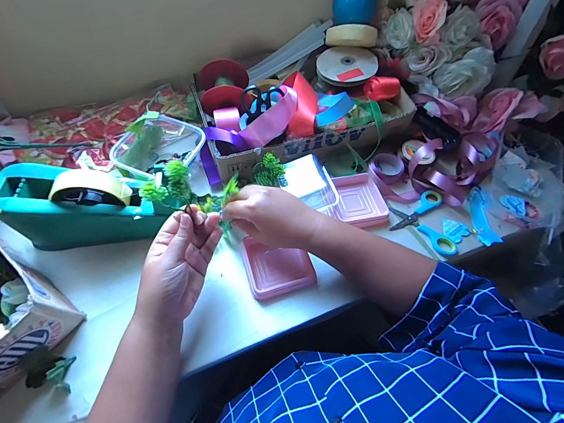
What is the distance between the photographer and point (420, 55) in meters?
0.54

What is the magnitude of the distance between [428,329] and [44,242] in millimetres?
511

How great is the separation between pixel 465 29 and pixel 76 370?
817mm

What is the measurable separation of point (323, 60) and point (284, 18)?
0.11 metres

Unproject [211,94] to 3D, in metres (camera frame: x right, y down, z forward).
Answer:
(-0.121, -0.203, 0.483)

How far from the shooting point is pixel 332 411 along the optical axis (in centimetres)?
26.8

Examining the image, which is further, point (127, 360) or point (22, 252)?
point (22, 252)

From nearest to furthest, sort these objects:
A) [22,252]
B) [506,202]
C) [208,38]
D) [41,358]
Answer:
[41,358] < [22,252] < [506,202] < [208,38]

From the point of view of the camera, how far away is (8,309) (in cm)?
33.2

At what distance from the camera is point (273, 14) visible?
531 millimetres

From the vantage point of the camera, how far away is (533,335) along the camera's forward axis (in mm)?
248

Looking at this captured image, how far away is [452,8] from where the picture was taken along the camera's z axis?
523mm

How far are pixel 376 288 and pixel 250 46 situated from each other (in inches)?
20.04

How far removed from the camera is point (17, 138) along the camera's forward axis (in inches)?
18.70

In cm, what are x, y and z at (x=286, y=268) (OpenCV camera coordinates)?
(0.6, 8.2, 40.1)

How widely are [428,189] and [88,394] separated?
56.5cm

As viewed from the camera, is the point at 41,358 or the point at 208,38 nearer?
the point at 41,358

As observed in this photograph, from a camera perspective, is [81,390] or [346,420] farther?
[81,390]

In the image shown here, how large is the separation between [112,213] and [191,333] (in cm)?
18.3

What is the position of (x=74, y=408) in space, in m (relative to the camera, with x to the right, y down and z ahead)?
(-0.230, 0.219, 0.310)

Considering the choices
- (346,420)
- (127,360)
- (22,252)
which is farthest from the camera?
(22,252)

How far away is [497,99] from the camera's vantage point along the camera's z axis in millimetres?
539

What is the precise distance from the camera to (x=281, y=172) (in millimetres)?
414
